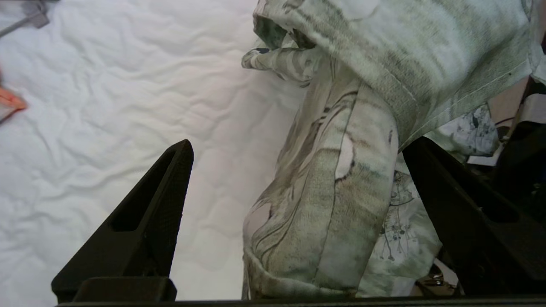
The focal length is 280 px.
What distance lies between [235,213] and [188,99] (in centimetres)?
22.5

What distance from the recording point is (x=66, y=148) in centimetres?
52.1

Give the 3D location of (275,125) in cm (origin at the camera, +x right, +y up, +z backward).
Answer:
(0.1, 5.6, -49.0)

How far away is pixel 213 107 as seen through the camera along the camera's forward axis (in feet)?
1.657

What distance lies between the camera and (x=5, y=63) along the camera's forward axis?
56.7 centimetres

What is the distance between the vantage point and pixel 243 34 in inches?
19.91

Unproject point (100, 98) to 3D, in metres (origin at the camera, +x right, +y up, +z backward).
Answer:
(-0.337, 0.114, -0.530)

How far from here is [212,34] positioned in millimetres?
516

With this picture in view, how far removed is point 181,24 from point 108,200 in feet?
1.173

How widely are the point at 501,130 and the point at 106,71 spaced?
0.748 metres

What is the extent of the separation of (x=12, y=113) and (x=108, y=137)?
220mm

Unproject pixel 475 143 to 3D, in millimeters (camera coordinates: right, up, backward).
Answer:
(344, 25, -473)

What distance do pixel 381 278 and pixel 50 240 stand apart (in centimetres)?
58.2

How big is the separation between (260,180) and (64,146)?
38.5cm

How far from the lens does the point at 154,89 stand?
1.711 ft

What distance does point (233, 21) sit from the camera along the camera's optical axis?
1.661 feet

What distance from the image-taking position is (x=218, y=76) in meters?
0.508

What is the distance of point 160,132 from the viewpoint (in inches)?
19.98
